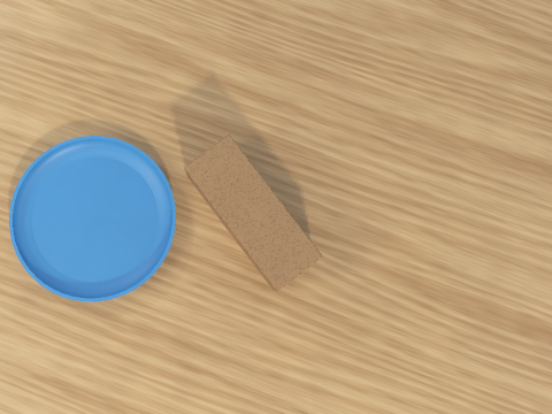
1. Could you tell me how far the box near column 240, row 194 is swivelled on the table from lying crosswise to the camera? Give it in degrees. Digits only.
53
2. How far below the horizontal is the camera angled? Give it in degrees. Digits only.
82
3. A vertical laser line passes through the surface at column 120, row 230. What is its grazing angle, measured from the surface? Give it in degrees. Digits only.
90
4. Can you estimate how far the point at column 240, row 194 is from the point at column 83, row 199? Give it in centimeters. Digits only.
14
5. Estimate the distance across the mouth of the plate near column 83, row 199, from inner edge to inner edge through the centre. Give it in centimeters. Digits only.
14
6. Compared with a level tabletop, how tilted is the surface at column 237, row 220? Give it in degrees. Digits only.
0
